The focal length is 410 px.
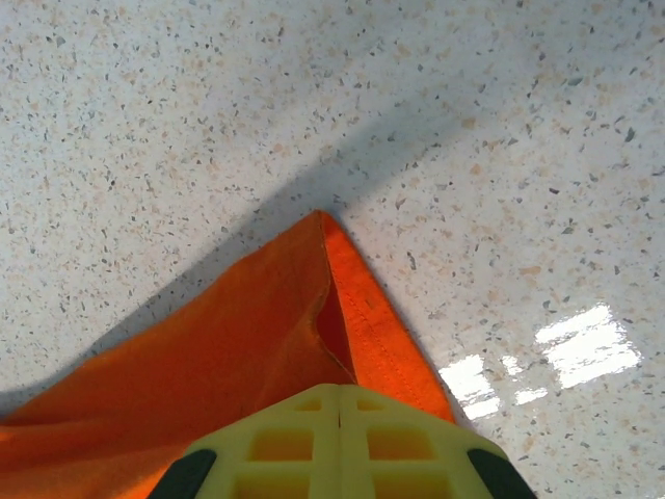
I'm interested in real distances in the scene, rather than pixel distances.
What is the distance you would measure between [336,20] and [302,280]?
0.10m

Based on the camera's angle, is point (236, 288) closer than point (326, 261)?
No

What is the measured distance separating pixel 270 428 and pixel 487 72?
0.14 meters

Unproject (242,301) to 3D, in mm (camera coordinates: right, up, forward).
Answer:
(-43, -23, 192)

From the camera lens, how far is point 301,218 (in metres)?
0.18

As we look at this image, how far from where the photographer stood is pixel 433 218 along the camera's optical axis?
0.16 m

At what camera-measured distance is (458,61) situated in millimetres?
146

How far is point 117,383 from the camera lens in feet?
0.74

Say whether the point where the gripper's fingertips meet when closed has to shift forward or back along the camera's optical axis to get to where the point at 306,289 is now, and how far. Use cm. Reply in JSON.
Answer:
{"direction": "forward", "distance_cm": 8.4}

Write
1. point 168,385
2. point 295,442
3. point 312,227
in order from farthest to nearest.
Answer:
point 168,385
point 312,227
point 295,442

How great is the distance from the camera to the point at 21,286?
0.786ft

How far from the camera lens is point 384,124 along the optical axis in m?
0.16

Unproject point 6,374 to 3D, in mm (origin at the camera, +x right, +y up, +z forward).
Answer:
(-214, -79, 263)

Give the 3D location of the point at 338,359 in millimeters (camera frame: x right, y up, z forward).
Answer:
(1, -38, 147)

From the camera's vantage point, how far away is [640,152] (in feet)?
0.45

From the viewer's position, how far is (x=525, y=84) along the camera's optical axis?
0.14 metres

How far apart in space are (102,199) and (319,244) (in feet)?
0.40

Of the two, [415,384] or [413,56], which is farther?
[415,384]

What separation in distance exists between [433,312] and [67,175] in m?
0.20

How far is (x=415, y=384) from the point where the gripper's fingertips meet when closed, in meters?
0.10

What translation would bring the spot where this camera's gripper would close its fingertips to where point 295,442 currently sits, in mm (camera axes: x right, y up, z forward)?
(-8, 1, -22)

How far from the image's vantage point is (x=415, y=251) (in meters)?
0.17

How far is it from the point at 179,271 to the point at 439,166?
0.13m

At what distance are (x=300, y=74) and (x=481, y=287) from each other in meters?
0.11

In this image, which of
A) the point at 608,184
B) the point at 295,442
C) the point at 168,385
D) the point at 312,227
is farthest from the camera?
the point at 168,385

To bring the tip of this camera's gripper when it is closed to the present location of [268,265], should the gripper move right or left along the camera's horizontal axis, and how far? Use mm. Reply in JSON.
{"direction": "left", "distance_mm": 31}
